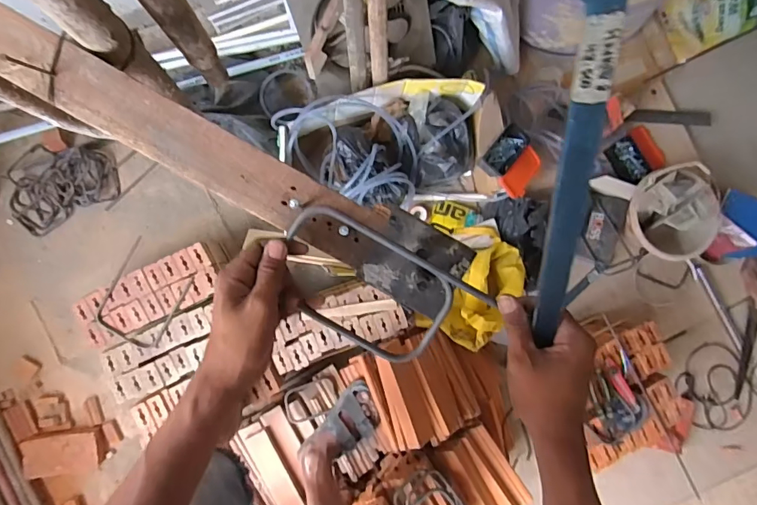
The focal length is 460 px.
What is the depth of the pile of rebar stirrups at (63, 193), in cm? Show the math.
Opposite edges: (7, 179), (120, 179)
Actual span ≈ 32.1 cm
Span in the image = 120 − 7 = 113 px
Distance from the camera = focal length × actual span ÷ span in the image = 460 × 32.1 ÷ 113 = 130.7 cm
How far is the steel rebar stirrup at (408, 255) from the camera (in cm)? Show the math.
Opposite edges: (316, 204), (494, 306)
Actual span ≈ 18.5 cm
Span in the image = √((494 − 316)² + (306 − 204)²) = 205 px
Distance from the camera = focal length × actual span ÷ span in the image = 460 × 18.5 ÷ 205 = 41.5 cm
